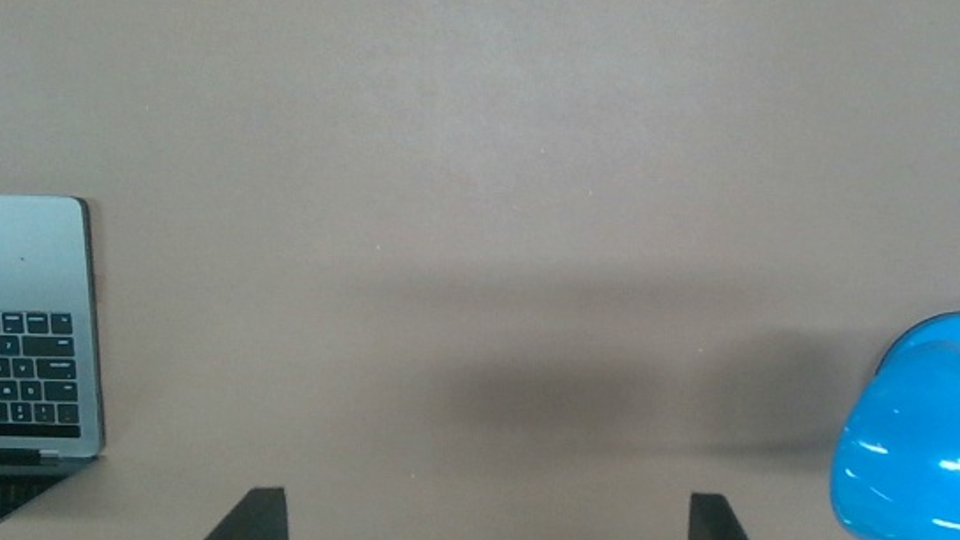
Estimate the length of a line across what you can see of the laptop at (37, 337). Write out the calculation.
Real span: about 22.4 cm
Opposite edges: (37, 196), (37, 493)
Span in the image = 493 - 196 = 297 px
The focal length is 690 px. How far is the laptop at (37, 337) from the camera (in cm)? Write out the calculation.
Distance = focal length * real span / span in the image = 690 * 22.4 / 297 = 52.0 cm
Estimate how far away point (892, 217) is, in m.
0.54
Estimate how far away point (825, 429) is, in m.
0.56
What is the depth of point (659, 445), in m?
0.56
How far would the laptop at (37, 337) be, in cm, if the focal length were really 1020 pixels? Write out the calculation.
Distance = focal length * real span / span in the image = 1020 * 22.4 / 297 = 76.9 cm
